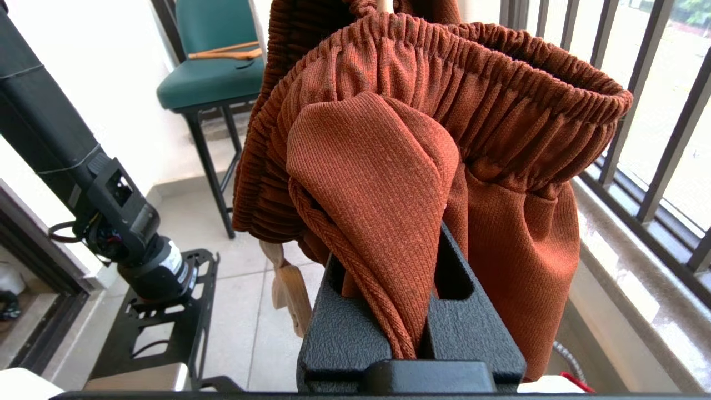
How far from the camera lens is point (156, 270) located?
54.9cm

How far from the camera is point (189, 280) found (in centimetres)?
61.6

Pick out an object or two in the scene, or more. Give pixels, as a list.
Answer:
- green chair (211,78)
- garment (389,139)

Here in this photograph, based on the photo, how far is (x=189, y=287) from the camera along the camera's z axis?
61.0cm
